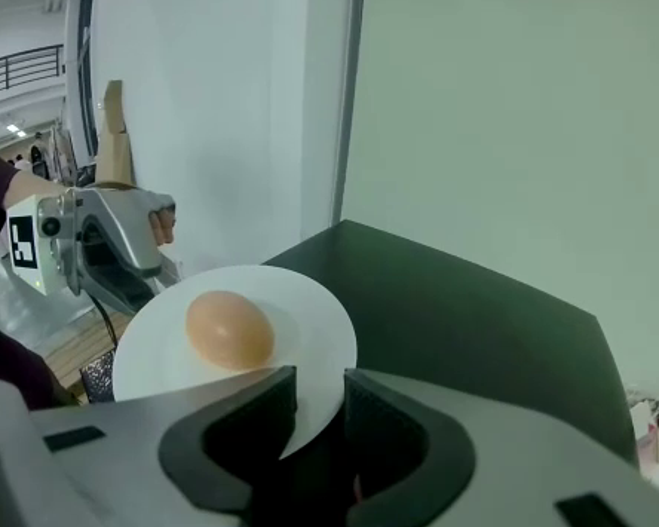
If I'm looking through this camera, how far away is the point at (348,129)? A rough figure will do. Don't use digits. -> Five hundred thirty-six millimetres.
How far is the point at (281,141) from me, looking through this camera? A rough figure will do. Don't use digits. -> Four hundred sixty-four millimetres.
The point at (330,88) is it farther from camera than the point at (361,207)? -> Nope.
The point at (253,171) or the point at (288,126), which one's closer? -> The point at (288,126).
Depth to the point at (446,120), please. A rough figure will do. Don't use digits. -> Four hundred forty millimetres.
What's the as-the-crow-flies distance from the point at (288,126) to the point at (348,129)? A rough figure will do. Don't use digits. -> One hundred seventy-nine millimetres.
